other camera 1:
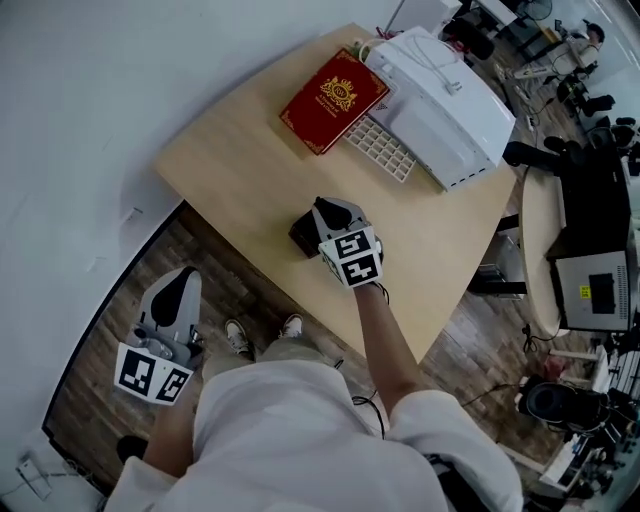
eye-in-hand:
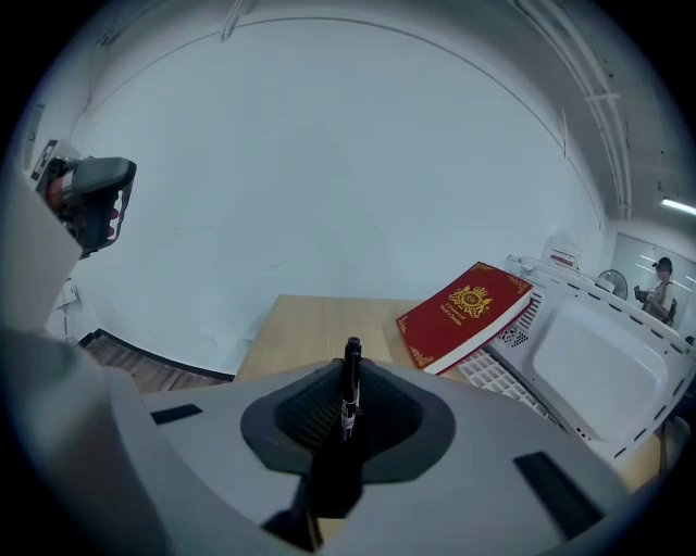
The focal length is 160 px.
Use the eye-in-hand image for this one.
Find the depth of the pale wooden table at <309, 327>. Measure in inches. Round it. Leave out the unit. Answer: 16
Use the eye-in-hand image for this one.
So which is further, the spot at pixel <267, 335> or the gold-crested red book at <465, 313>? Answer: spot at pixel <267, 335>
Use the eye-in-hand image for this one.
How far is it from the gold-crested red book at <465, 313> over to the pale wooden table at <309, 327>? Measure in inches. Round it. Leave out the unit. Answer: 14
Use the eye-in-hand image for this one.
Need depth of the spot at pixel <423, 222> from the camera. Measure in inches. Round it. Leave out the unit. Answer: 27
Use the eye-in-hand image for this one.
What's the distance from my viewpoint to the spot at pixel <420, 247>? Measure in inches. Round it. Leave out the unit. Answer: 29
